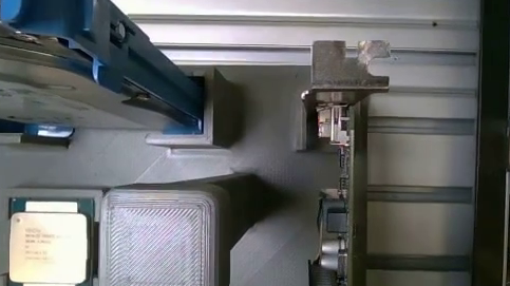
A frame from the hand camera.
Query: Would you mind estimating how wide the processor chip seen at [49, 242] is in cm? Format: JSON
Result: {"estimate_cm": 4.1}
